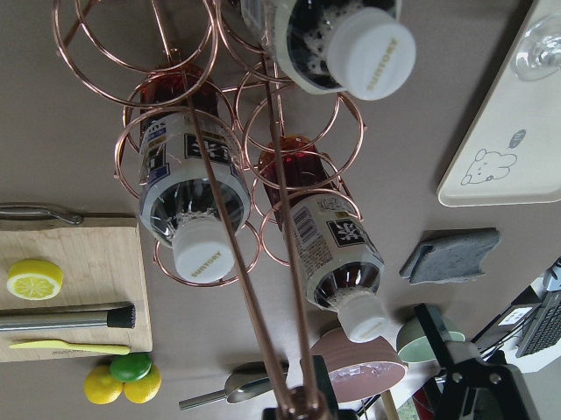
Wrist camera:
[INFO] closest between point column 549, row 37 and point column 533, row 135: point column 549, row 37
[INFO] point column 491, row 132/point column 120, row 304 closer to camera: point column 491, row 132
[INFO] depth order point column 164, row 298 vs point column 312, row 205 - farther: point column 164, row 298
[INFO] point column 132, row 300 depth estimate: 58.3 centimeters
